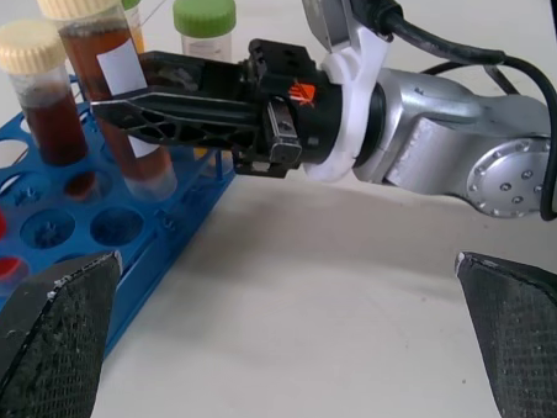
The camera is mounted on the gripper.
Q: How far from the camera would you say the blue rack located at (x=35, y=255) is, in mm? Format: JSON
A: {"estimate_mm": 232}
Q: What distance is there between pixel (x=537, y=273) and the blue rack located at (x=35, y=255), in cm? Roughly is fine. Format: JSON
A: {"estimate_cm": 22}
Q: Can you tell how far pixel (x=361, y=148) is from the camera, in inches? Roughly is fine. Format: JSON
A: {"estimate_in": 10}
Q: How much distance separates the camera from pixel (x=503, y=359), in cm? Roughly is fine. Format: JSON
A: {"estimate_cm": 9}
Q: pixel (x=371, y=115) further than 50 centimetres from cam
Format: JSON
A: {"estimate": false}
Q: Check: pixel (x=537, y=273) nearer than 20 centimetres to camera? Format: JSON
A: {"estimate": true}
